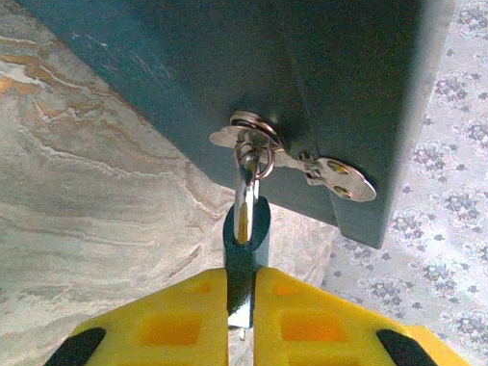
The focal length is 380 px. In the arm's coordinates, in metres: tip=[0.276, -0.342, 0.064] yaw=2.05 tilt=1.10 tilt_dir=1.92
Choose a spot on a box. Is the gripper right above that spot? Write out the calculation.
Box: at (260, 13)
Going straight down, the gripper lands at: (96, 227)
Error right in the picture ~ -0.011 m, after correcting for the viewing angle (in raw pixels, the point is right of the landing spot)
Error up in the picture ~ 0.069 m
Picture right, in the arm's axes = (cos(yaw), sin(yaw)) = (cos(2.05), sin(2.05)) = (-0.461, 0.887)
Picture up, in the arm's axes = (-sin(yaw), cos(yaw)) = (-0.887, -0.461)
Move = error right * picture right + error up * picture up = -0.011 * (-0.461, 0.887) + 0.069 * (-0.887, -0.461) = (-0.056, -0.042) m
Goal = tip + move = (0.276, -0.342) + (-0.056, -0.042) = (0.220, -0.384) m
Length of the move = sqrt((-0.056)**2 + (-0.042)**2) = 0.070 m
Lined up (within 0.02 m)? 0.070 >= 0.02, so no
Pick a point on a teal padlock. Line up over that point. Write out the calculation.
Teal padlock: at (244, 250)
Going straight down, the gripper lands at: (96, 227)
Error right in the picture ~ -0.001 m
Error up in the picture ~ 0.016 m, after correcting for the viewing angle (in raw pixels, the point is below the landing spot)
Picture right, in the arm's axes = (cos(yaw), sin(yaw)) = (cos(2.05), sin(2.05)) = (-0.461, 0.887)
Picture up, in the arm's axes = (-sin(yaw), cos(yaw)) = (-0.887, -0.461)
Move = error right * picture right + error up * picture up = -0.001 * (-0.461, 0.887) + 0.016 * (-0.887, -0.461) = (-0.014, -0.008) m
Goal = tip + move = (0.276, -0.342) + (-0.014, -0.008) = (0.262, -0.350) m
Length of the move = sqrt((-0.014)**2 + (-0.008)**2) = 0.016 m
Lined up already (within 0.02 m)? 0.016 < 0.02, so yes
